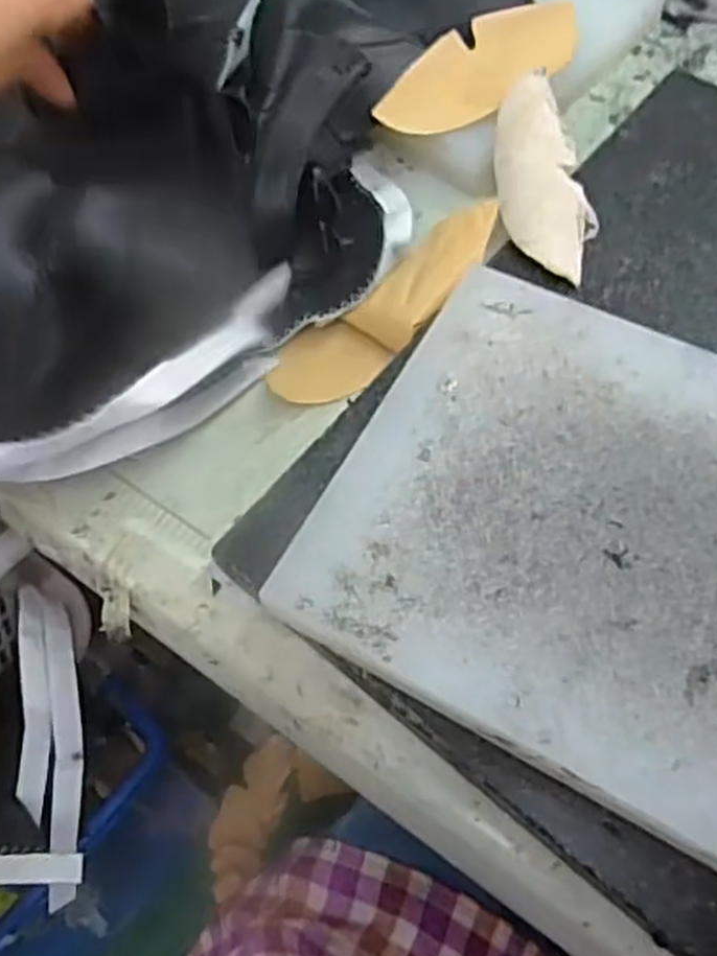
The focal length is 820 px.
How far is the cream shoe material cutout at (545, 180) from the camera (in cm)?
43.5
